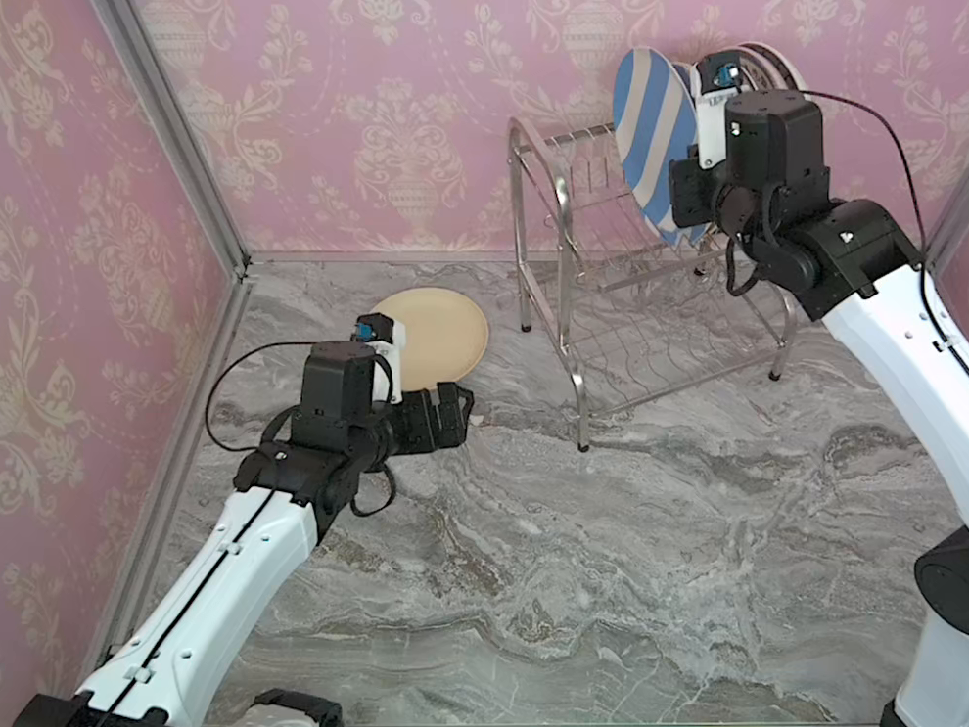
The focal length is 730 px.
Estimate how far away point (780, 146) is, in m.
0.516
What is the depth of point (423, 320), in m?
1.125
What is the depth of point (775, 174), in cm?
53.0
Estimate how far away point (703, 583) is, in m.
0.886
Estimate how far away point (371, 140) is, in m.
1.098
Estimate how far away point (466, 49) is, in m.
0.981
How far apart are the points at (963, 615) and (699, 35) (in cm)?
74.3
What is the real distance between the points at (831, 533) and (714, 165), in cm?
53.9
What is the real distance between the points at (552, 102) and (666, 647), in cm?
73.5
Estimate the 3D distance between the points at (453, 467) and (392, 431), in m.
0.294
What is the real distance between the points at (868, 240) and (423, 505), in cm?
65.9
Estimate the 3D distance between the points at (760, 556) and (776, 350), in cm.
28.7
